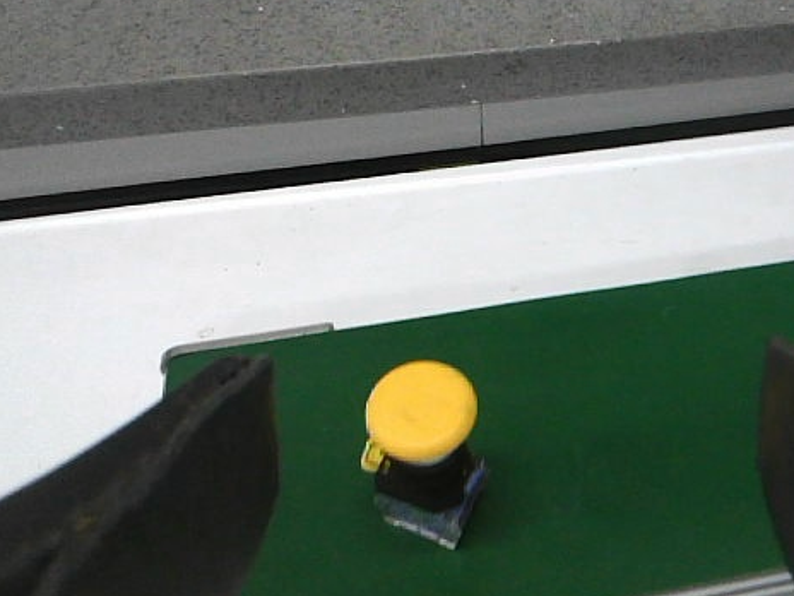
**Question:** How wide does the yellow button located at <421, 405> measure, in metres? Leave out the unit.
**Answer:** 0.036

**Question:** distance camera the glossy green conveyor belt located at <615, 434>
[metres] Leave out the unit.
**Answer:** 0.366

